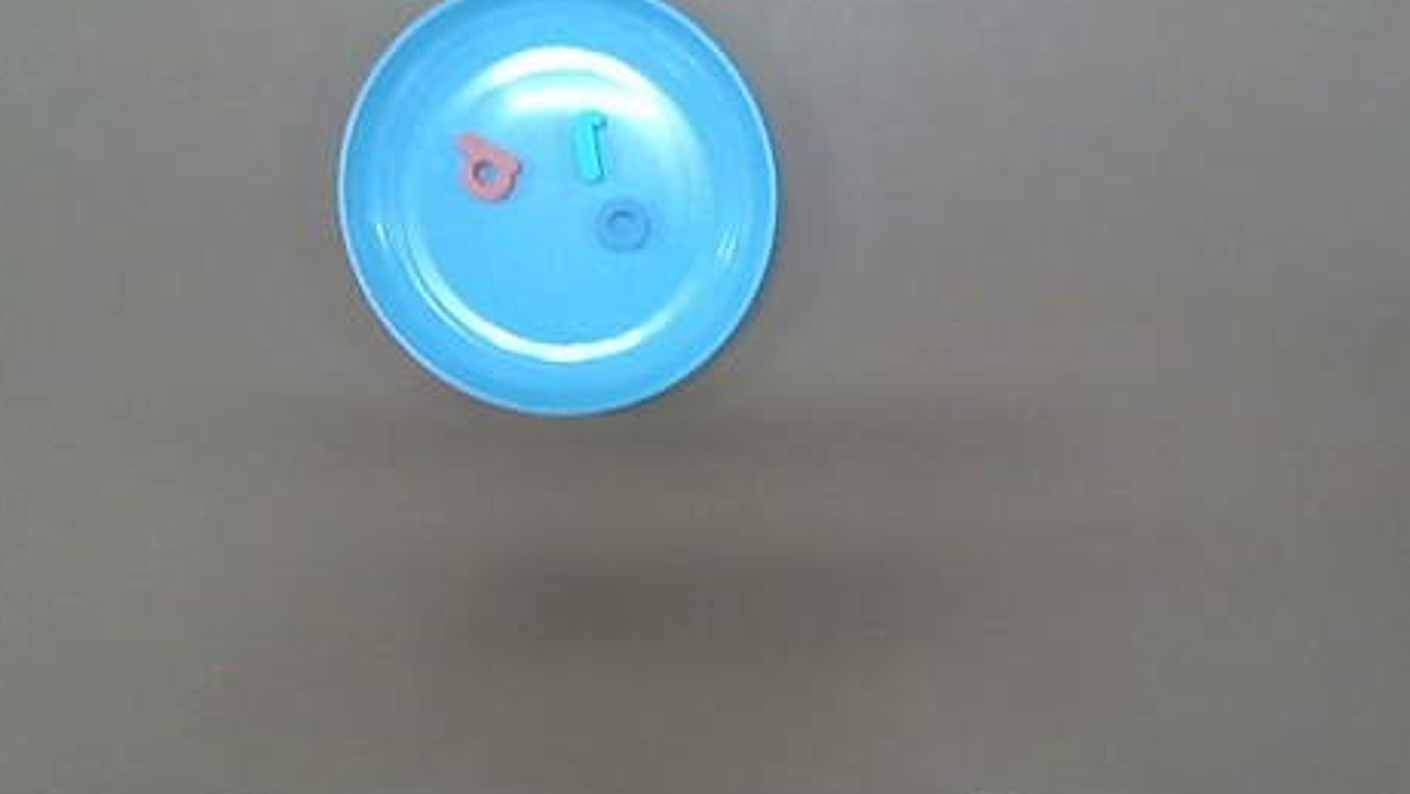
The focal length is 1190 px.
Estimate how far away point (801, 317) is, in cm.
56.7
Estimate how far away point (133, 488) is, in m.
0.58
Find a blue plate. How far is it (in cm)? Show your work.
Location: (409, 292)
Endpoints: (338, 194), (780, 194)
Apparent size = 780 - 338 = 442 px
Actual size ≈ 19.9 cm
Depth = focal length * actual size / apparent size = 1190 * 19.9 / 442 = 53.6 cm
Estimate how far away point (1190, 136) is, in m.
0.55
